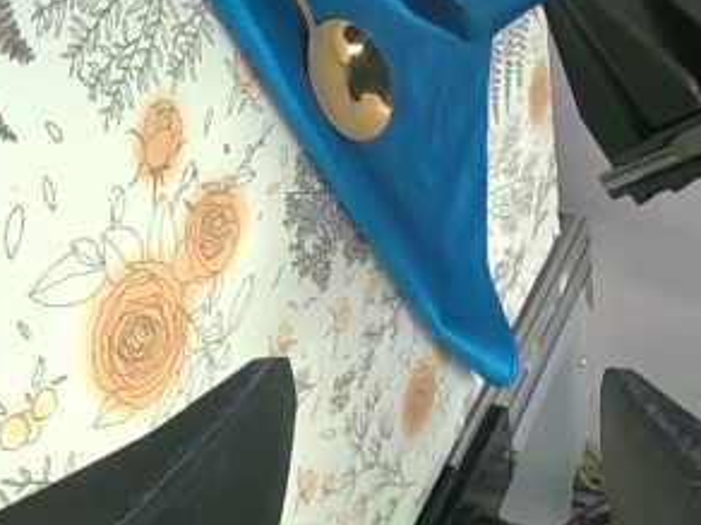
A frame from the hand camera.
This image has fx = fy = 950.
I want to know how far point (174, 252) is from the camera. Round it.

The distance between the lens and point (174, 252) is 28 cm.

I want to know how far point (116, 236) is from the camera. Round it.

The distance between the lens and point (116, 236) is 26 cm.

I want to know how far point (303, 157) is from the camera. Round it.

The distance between the lens and point (303, 157) is 34 cm.

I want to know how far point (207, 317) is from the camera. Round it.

The distance between the lens and point (207, 317) is 30 cm.

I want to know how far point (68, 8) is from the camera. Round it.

The distance between the lens and point (68, 8) is 23 cm.

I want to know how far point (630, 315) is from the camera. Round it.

The distance between the lens and point (630, 315) is 75 cm.

